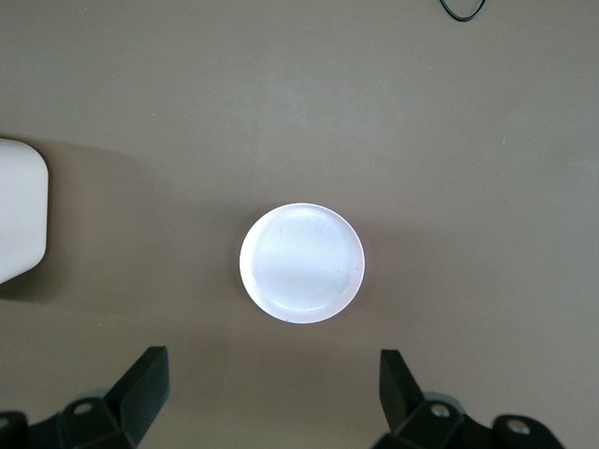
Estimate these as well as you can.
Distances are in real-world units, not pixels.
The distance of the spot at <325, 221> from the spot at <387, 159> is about 5.0 in.
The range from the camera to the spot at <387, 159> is 20.7 in.
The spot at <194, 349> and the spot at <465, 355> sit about 17.2 in from each other.
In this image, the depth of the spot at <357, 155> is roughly 20.7 in.
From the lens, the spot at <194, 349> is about 23.0 in away.
